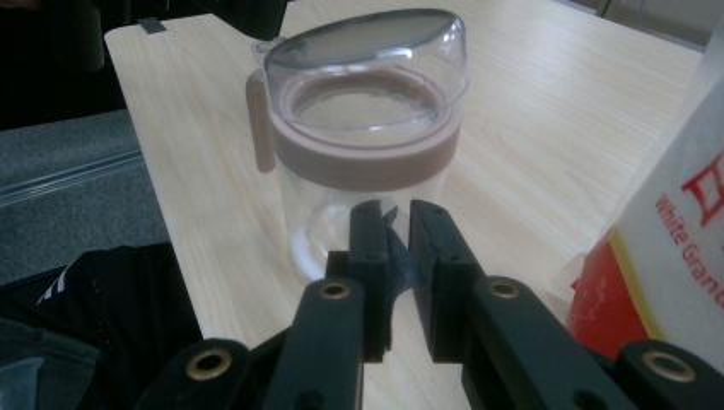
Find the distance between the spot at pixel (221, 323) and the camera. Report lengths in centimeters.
18.0 cm.
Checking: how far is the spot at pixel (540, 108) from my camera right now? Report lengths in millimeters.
327 mm.
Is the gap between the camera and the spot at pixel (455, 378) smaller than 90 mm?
No.
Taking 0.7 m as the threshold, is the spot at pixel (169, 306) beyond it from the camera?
No.
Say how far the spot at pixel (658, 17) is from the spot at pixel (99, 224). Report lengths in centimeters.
194.8 cm.
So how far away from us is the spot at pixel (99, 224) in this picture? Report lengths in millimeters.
1016 mm.
